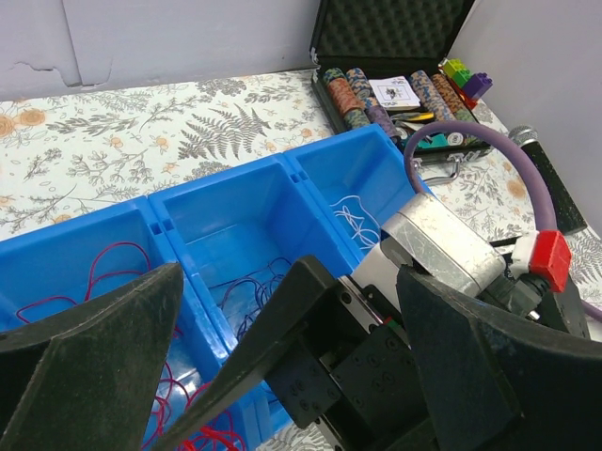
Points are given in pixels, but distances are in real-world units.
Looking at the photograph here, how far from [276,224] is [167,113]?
0.242 m

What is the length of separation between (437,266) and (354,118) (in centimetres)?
49.0

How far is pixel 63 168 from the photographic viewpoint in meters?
0.447

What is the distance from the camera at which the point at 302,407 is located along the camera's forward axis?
20.7 centimetres

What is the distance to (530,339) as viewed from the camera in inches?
2.95

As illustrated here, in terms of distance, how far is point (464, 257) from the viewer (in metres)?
0.127

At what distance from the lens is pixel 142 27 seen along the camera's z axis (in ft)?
1.602

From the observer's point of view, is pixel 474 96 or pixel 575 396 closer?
pixel 575 396

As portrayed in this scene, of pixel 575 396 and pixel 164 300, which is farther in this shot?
pixel 164 300

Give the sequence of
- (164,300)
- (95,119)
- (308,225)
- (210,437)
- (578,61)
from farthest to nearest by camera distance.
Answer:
(578,61) → (95,119) → (308,225) → (210,437) → (164,300)

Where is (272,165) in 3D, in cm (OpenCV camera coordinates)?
(-2.3, -6.8, 39.6)

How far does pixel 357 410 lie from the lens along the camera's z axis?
0.582ft

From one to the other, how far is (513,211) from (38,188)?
0.720 meters

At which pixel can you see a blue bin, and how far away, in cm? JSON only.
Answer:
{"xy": [235, 202], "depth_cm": 41.9}

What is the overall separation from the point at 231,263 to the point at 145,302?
33.2 centimetres

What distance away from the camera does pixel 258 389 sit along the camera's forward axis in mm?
281

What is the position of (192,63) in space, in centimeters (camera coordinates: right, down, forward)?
(-15.8, -25.8, 57.1)

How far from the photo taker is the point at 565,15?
0.669 m
